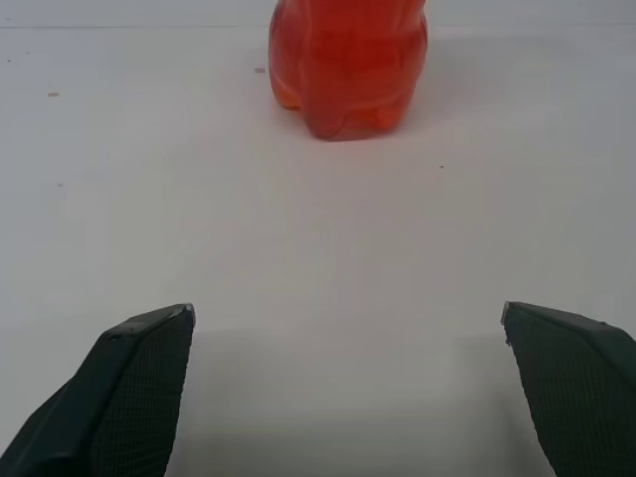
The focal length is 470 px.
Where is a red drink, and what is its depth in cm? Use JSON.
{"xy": [349, 58], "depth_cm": 16.2}
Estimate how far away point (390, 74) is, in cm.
17.0
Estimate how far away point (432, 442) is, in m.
0.11
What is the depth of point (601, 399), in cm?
7.0
